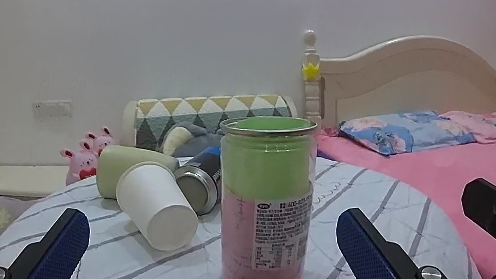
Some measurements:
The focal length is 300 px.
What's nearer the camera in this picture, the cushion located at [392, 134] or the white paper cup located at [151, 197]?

the white paper cup

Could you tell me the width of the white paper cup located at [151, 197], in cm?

approx. 5.7 cm

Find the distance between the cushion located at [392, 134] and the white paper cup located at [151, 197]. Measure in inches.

approx. 44.7 in

